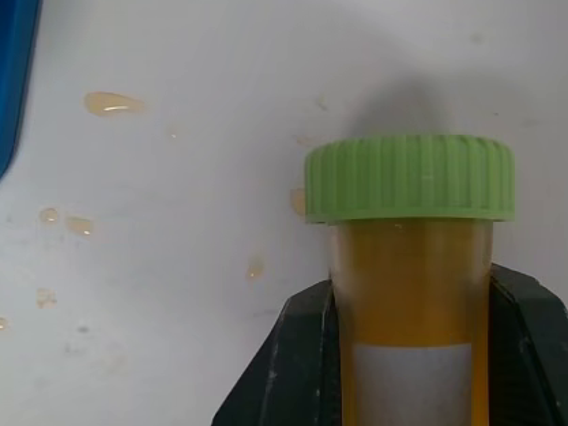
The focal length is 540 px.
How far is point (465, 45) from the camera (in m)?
0.11
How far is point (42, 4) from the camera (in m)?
0.11
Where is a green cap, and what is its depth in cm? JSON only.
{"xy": [403, 176], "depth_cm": 7.8}
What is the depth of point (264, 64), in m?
0.11
